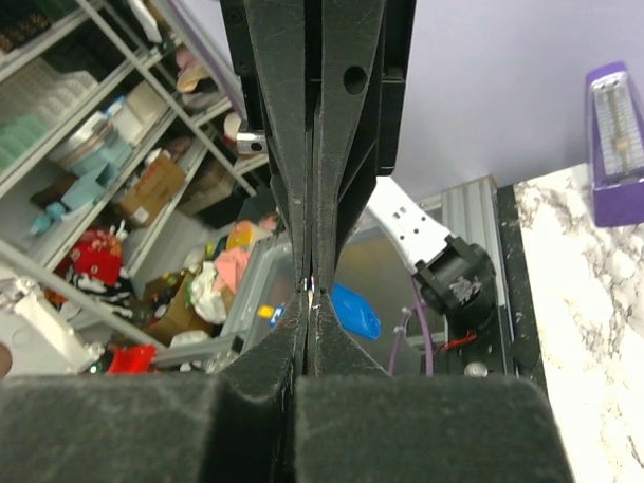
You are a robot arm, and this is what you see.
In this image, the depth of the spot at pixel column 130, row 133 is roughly 2.24 m.
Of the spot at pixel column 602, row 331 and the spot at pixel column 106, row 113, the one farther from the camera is the spot at pixel column 106, row 113.
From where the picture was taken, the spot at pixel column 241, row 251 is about 2.12 m away.
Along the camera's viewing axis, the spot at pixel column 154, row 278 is 2.47 m out.
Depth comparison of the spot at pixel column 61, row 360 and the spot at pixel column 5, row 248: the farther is the spot at pixel column 5, row 248.
